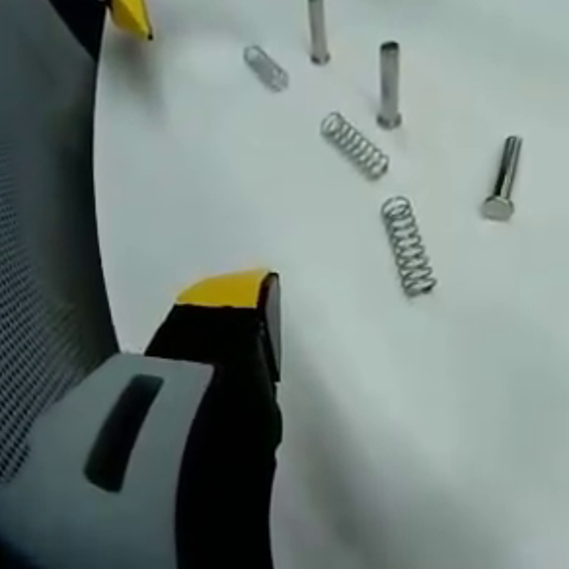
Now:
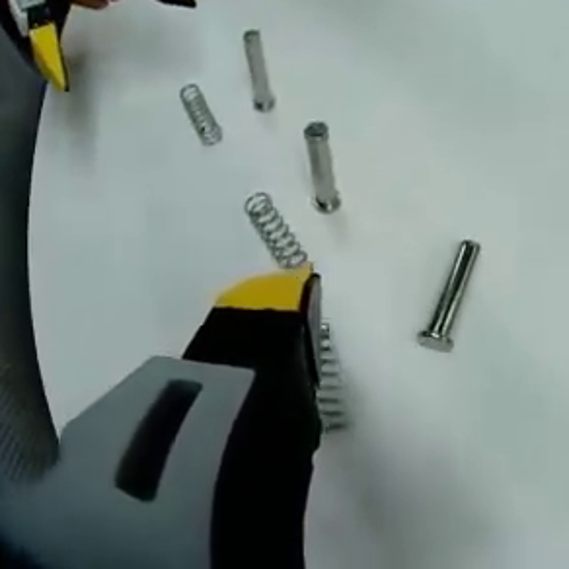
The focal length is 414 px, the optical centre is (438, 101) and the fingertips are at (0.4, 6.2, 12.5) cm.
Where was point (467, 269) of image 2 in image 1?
[516, 153]
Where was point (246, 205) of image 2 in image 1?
[321, 127]
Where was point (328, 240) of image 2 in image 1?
[395, 147]
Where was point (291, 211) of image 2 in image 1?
[362, 127]
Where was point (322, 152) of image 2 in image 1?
[391, 71]
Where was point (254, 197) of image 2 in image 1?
[328, 118]
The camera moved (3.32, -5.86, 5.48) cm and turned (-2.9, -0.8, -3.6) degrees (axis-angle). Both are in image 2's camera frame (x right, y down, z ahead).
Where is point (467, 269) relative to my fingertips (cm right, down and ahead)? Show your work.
Same point in image 1: (516, 153)
Lens distortion: small
Without the rotation = (516, 153) rotated by (2.9, 0.8, 3.6) degrees = (519, 137)
Shift in y = 137 - 269 = -132 px
Pixels from centre = 137 - 101 = 36 px
Depth = (focal length * move down - pixels from centre * move ahead) / shift = (414 * (-5.86) - 36 * 5.48) / (-132) = (-2426.04 - 197.28) / (-132) = -2623.32 / (-132) = 19.9 cm
Right of the camera ~ 1.5 cm
Down from the camera ~ 8.6 cm
Offset = (right, down, depth) - fingertips = (1.5, 8.6, 19.9) - (0.4, 6.2, 12.5) = (1.1, 2.4, 7.4) cm
Between the fingers? no
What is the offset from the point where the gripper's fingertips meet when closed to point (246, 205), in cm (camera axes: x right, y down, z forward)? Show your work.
Same point in image 1: (321, 127)
Lens distortion: too large to triangulate
Estimated depth ~ 21.0 cm
Right of the camera ~ -10.8 cm
Down from the camera ~ 5.9 cm
Offset = (right, down, depth) - fingertips = (-10.8, 5.9, 21.0) - (0.4, 6.2, 12.5) = (-11.2, -0.3, 8.5) cm
Between the fingers? no
